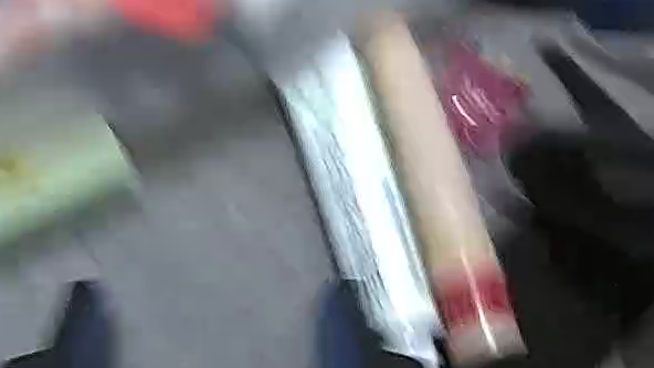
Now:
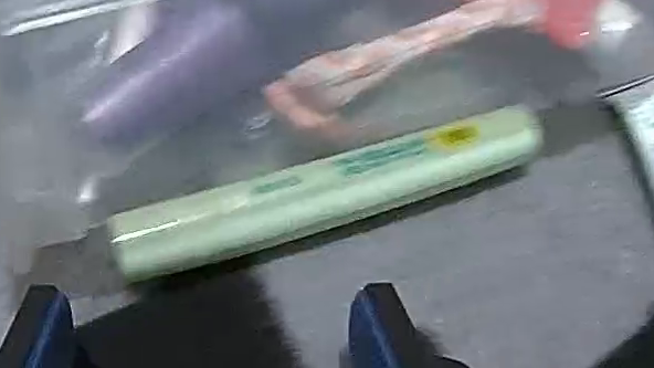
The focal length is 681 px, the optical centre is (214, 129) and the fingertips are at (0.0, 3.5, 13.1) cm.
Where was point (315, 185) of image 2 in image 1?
out of view
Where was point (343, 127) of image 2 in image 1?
out of view
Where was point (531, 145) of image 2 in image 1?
[120, 172]
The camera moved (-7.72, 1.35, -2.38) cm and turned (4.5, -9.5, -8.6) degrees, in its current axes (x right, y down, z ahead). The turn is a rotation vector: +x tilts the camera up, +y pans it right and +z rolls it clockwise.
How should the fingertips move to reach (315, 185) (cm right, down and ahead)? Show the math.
Same point in image 1: out of view, so can't triangulate
Depth ≈ 14.4 cm
Right of the camera = (x − centre x) × depth ÷ focal length = (315 − 214) × 14.4 ÷ 681 = 2.1 cm
Down from the camera = (y − centre y) × depth ÷ focal length = (185 − 129) × 14.4 ÷ 681 = 1.2 cm
Offset = (right, down, depth) − fingertips = (2.1, 1.2, 14.4) − (0.0, 3.5, 13.1) = (2.1, -2.3, 1.3) cm
Between the fingers? no
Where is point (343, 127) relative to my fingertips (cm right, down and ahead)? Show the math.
Same point in image 1: out of view, so can't triangulate
Depth ≈ 14.6 cm
Right of the camera = (x − centre x) × depth ÷ focal length = (343 − 214) × 14.6 ÷ 681 = 2.8 cm
Down from the camera = (y − centre y) × depth ÷ focal length = (127 − 129) × 14.6 ÷ 681 = 0.0 cm
Offset = (right, down, depth) − fingertips = (2.8, 0.0, 14.6) − (0.0, 3.5, 13.1) = (2.8, -3.5, 1.5) cm
Between the fingers? no
